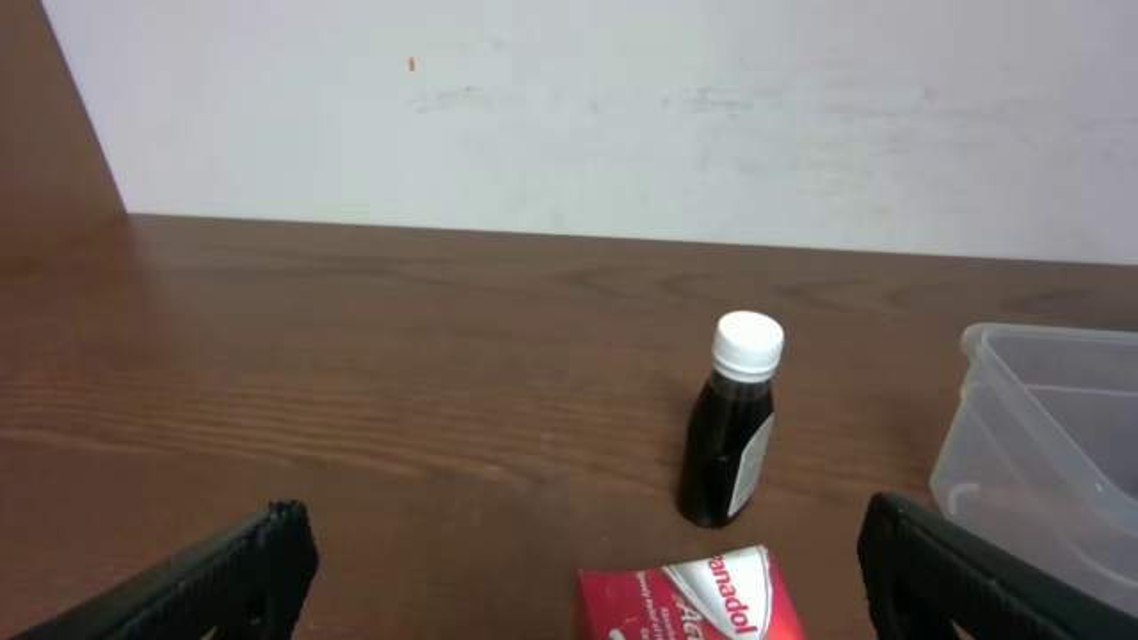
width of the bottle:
38 millimeters
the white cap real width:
29 millimeters
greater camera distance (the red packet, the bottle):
the bottle
